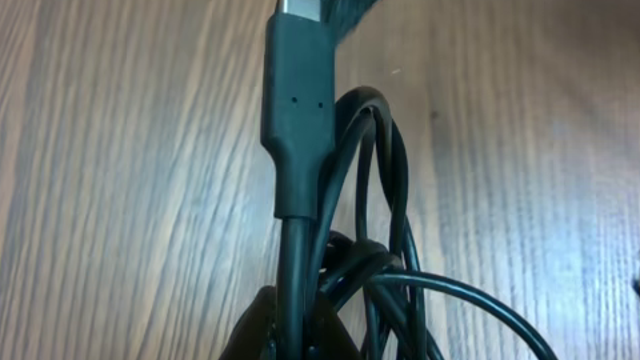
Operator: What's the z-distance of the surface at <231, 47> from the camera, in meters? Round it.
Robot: ~0.30 meters
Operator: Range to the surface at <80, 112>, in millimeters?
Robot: ~283 millimeters
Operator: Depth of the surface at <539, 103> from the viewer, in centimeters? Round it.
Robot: ~31 centimeters
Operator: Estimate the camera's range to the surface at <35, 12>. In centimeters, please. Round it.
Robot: ~29 centimeters
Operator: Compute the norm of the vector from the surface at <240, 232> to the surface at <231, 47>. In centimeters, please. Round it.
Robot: ~13 centimeters
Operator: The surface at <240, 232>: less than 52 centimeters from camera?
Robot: yes
